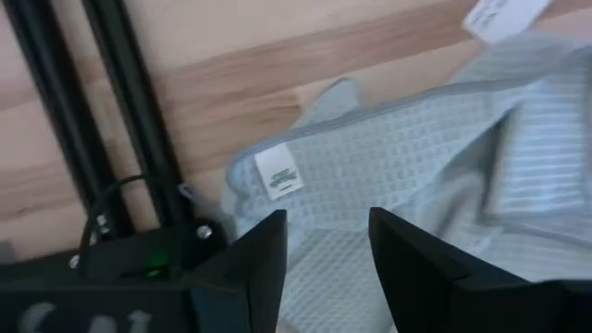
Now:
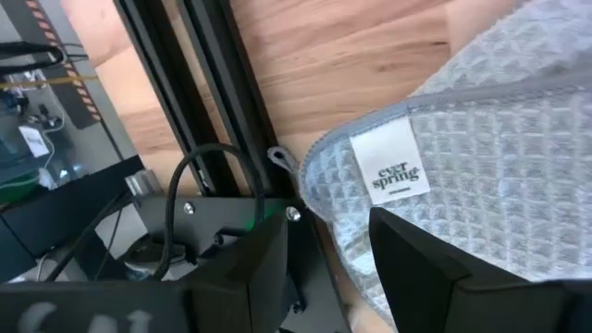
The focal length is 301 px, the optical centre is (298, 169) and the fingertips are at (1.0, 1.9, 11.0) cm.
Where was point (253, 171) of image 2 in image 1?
[164, 205]
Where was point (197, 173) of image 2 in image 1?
[93, 220]
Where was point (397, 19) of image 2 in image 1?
[268, 94]
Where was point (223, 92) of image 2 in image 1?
[143, 136]
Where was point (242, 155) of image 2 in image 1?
[155, 191]
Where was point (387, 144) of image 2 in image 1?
[276, 158]
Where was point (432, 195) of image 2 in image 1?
[305, 188]
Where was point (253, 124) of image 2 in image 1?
[168, 163]
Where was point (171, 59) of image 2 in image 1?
[85, 117]
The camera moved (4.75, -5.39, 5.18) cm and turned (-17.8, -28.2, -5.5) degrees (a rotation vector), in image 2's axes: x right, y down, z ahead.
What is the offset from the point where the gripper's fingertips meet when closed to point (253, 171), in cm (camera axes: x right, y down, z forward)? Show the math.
Match in image 1: (164, 205)
Lens distortion: small
Without the rotation = (164, 205) rotated by (17.8, 28.2, 5.5) degrees = (322, 105)
Disparity in x = 322 - 253 = 69 px
Pixels from centre = 322 - 298 = 24 px
Depth = (focal length * move right - pixels from centre * move ahead) / disparity = (301 * 4.75 - 24 * 5.18) / 69 = (1429.75 - 124.32) / 69 = 1305.43 / 69 = 18.9 cm
Right of the camera = (x - centre x) * depth / focal length = (253 - 298) * 18.9 / 301 = -2.8 cm
Down from the camera = (y - centre y) * depth / focal length = (171 - 169) * 18.9 / 301 = 0.1 cm
From the fingertips = (right, down, depth) - fingertips = (-2.8, 0.1, 18.9) - (1.0, 1.9, 11.0) = (-3.8, -1.8, 7.9) cm
Between the fingers? no
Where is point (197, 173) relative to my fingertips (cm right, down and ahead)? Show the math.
Match in image 1: (93, 220)
Lens distortion: small
Without the rotation = (93, 220) rotated by (17.8, 28.2, 5.5) degrees = (267, 113)
Disparity in x = 267 - 197 = 70 px
Pixels from centre = 267 - 298 = -31 px
Depth = (focal length * move right - pixels from centre * move ahead) / disparity = (301 * 4.75 - (-31) * 5.18) / 70 = (1429.75 - (-160.58)) / 70 = 1590.33 / 70 = 22.7 cm
Right of the camera = (x - centre x) * depth / focal length = (197 - 298) * 22.7 / 301 = -7.6 cm
Down from the camera = (y - centre y) * depth / focal length = (173 - 169) * 22.7 / 301 = 0.3 cm
From the fingertips = (right, down, depth) - fingertips = (-7.6, 0.3, 22.7) - (1.0, 1.9, 11.0) = (-8.6, -1.6, 11.7) cm
Between the fingers? no
